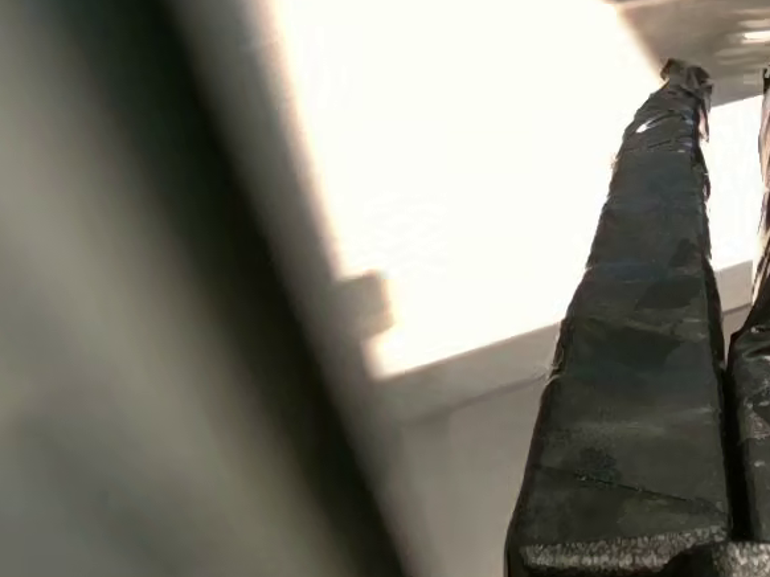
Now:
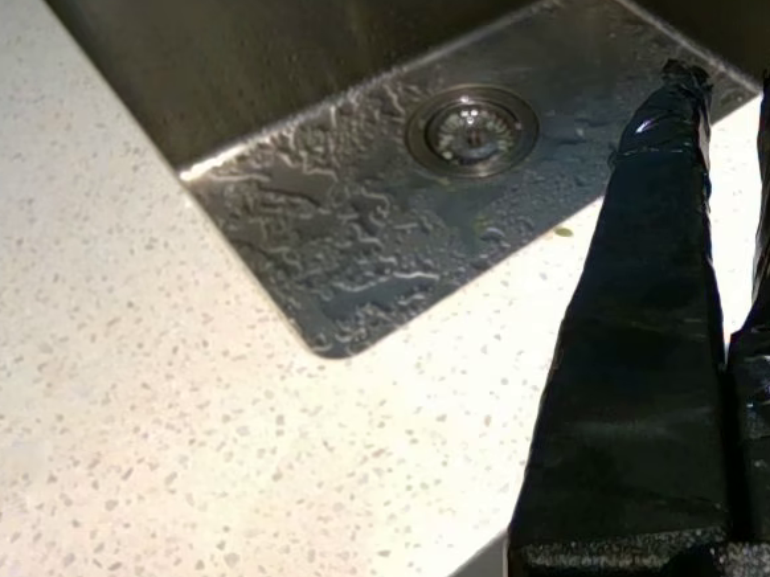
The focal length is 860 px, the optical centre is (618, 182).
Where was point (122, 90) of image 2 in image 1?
out of view
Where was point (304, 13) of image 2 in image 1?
out of view
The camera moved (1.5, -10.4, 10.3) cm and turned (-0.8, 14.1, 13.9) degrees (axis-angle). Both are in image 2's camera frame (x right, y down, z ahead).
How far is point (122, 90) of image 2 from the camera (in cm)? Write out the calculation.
Same point in image 1: out of view, so can't triangulate
Estimated depth ≈ 62.6 cm
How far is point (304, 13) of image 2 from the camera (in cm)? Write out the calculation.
Same point in image 1: out of view, so can't triangulate
Estimated depth ≈ 70.1 cm
